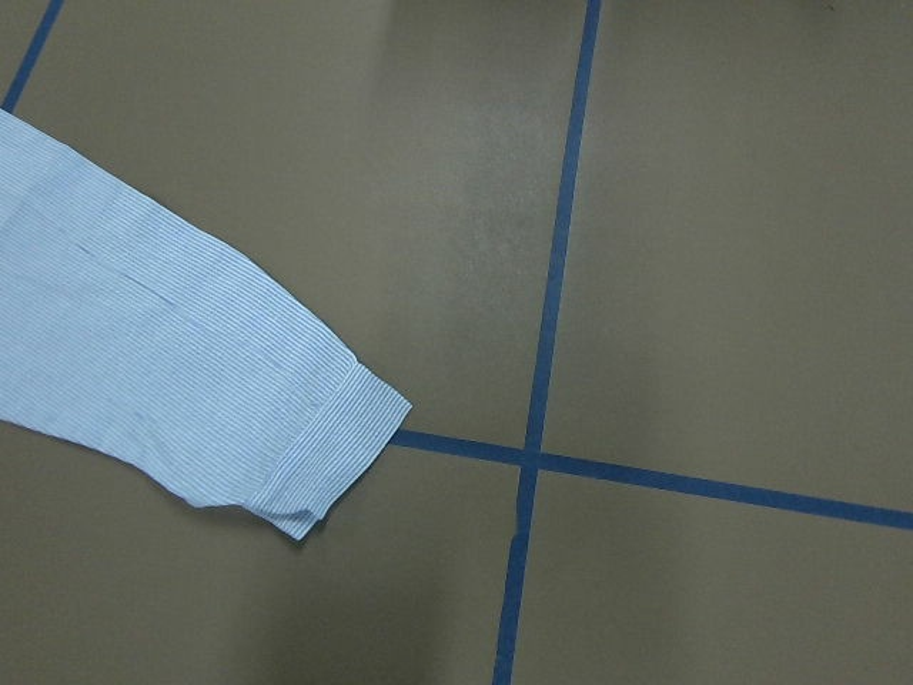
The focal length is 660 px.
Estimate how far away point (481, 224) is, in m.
0.44
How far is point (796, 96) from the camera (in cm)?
47.2
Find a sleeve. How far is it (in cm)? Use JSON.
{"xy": [153, 350], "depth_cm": 41.0}
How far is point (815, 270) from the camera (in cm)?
42.9
